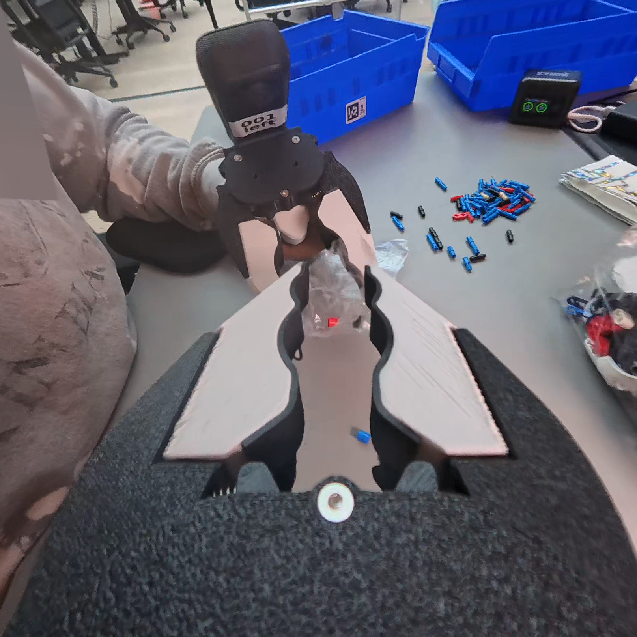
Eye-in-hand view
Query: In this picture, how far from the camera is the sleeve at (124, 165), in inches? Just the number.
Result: 14.2
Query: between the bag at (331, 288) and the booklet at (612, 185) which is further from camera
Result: booklet
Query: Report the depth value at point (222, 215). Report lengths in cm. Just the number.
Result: 22.4
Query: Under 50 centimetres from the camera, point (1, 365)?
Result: yes
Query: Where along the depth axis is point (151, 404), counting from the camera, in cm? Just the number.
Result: 7.7
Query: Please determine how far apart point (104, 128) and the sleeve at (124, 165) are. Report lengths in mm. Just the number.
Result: 48
